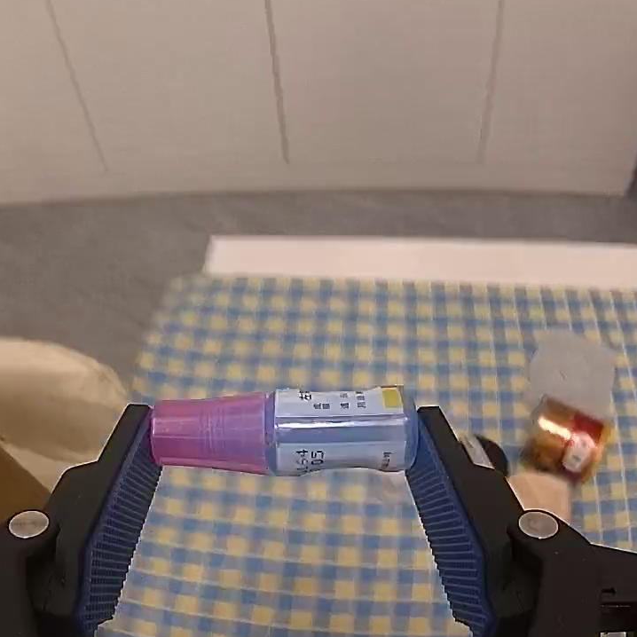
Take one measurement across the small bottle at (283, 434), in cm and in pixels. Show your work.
Real span ~ 1.8 cm
Endpoints: (282, 389), (285, 474)
Span in the image = sqrt((285 - 282)**2 + (474 - 389)**2) = 85 px
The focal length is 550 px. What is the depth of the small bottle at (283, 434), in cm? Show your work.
Distance = focal length * real span / span in the image = 550 * 1.8 / 85 = 11.6 cm
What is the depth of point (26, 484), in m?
0.330
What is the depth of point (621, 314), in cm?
49.0
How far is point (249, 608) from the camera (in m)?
0.358
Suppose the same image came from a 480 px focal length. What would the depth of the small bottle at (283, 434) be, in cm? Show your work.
Distance = focal length * real span / span in the image = 480 * 1.8 / 85 = 10.2 cm
